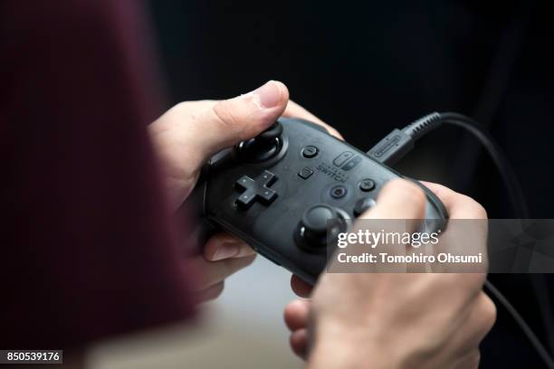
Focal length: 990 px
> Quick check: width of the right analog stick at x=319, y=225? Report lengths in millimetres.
It's about 18mm across.
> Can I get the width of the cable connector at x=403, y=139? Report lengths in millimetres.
14mm, roughly.
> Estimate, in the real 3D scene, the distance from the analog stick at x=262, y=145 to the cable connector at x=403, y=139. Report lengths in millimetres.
Just about 81mm.
